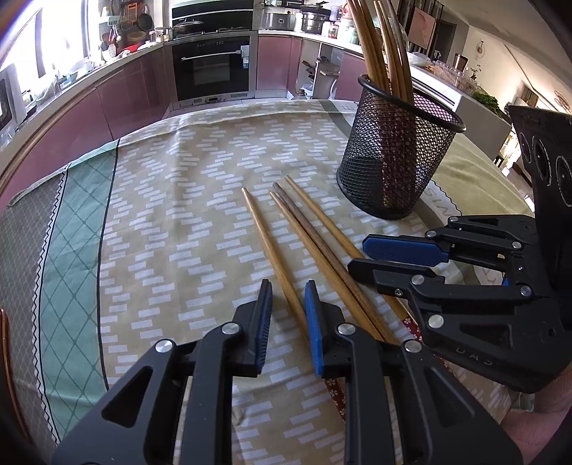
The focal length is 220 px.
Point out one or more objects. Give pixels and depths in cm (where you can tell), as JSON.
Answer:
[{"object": "black mesh holder", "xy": [393, 160]}, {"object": "tablecloth", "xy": [160, 214], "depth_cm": 15.2}, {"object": "oven", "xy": [211, 68], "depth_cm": 161.1}]

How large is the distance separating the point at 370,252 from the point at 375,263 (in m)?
0.021

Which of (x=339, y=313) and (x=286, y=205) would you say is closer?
(x=339, y=313)

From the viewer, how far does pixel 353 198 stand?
17.7 centimetres

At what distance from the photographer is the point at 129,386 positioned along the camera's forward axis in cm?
4.3

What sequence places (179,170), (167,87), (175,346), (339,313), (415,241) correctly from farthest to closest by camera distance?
(167,87)
(179,170)
(415,241)
(339,313)
(175,346)

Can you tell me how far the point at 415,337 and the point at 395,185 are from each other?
109 millimetres

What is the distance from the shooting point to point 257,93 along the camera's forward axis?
199.5 centimetres

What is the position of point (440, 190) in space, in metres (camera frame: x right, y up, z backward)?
(0.179, 0.048, -0.209)

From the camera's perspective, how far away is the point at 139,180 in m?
0.171

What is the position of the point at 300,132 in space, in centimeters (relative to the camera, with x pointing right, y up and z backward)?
(1.6, 11.5, -23.6)

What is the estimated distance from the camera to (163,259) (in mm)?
132

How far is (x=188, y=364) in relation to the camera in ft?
0.203

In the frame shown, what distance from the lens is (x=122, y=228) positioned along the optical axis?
0.463 ft

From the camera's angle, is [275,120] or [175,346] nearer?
[175,346]

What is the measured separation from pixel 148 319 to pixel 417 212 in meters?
0.232

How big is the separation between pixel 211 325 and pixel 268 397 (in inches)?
2.03

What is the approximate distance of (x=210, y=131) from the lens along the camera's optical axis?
216 millimetres
